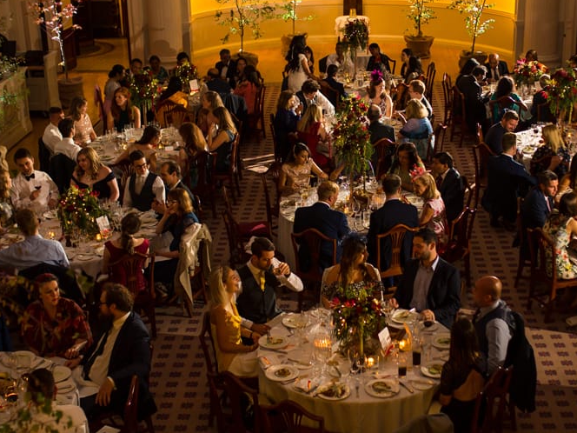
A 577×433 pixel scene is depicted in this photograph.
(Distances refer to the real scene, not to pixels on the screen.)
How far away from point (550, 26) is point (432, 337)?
12.6m

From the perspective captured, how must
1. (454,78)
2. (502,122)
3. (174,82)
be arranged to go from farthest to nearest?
(454,78) → (174,82) → (502,122)

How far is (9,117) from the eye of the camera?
14504mm

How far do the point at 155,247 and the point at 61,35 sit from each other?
457 inches

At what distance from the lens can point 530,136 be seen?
11.5 meters

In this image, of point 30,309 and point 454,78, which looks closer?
point 30,309

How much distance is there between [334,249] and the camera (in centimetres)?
867

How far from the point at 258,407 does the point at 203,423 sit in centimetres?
138

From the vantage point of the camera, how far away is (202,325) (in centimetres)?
699

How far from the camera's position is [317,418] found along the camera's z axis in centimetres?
575

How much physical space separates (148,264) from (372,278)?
2186mm

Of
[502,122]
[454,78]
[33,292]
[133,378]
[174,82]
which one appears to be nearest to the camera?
[133,378]

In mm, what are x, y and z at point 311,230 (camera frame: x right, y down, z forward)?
(206, 127, 8507)

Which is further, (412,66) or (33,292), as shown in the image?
(412,66)

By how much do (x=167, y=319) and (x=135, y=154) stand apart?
1.64m

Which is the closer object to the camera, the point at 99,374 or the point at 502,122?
the point at 99,374

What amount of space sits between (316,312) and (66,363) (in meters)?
1.82

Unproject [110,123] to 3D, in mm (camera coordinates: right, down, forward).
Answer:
(-2330, -1229, 12834)

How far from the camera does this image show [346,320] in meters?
6.30

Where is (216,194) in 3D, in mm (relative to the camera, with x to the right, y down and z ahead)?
(-877, -272, 11898)

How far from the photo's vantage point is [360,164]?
964cm

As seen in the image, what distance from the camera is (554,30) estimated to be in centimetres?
1789

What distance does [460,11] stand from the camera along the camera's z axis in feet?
64.5
